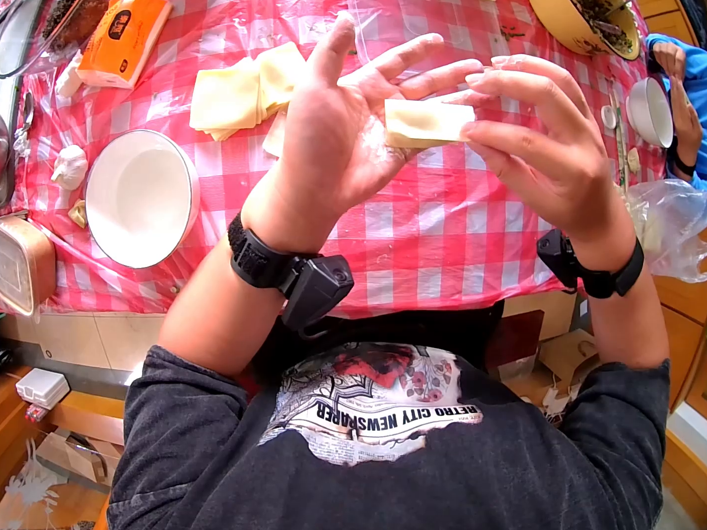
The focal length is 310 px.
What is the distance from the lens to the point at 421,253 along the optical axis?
0.338 meters

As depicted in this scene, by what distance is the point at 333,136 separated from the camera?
0.175m

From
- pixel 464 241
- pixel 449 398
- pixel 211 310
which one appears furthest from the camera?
pixel 464 241

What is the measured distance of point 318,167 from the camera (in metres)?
0.185

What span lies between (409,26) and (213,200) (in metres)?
0.290

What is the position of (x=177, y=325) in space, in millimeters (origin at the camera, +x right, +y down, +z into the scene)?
(-169, 59, 255)

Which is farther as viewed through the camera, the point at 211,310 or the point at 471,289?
the point at 471,289

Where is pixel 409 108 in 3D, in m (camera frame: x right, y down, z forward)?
(0.040, -0.110, 0.192)

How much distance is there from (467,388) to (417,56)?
0.340m

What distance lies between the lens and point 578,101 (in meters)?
0.129

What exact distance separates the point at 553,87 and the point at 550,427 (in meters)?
0.280

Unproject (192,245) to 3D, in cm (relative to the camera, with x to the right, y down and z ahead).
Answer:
(-17.5, -2.1, 30.0)

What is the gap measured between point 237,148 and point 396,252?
0.204 m

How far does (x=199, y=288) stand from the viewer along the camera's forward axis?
0.242m

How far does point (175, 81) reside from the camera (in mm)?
249

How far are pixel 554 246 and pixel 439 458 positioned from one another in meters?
0.220

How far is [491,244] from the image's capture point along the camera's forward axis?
1.142ft

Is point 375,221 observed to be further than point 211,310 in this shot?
Yes

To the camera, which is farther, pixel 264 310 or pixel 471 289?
pixel 471 289

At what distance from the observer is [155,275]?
0.989ft

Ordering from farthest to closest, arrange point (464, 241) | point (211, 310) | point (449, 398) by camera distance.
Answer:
point (464, 241), point (449, 398), point (211, 310)

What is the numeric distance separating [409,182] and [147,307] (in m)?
0.340

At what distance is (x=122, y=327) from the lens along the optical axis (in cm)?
101.5
